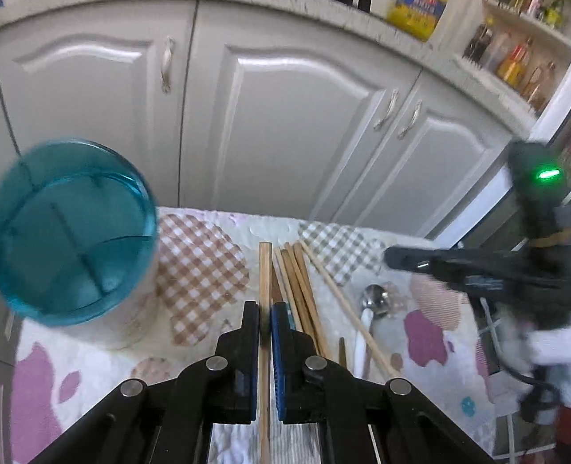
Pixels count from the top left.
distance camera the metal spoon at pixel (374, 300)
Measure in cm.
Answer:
29.3 centimetres
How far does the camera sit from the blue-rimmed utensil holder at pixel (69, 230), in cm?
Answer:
15.7 centimetres
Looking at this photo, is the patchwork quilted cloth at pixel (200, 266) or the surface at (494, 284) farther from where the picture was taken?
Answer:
the patchwork quilted cloth at pixel (200, 266)
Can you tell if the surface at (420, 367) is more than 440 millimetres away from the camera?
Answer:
no
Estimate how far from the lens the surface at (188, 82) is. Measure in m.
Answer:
0.427 metres
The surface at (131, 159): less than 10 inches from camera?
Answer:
no
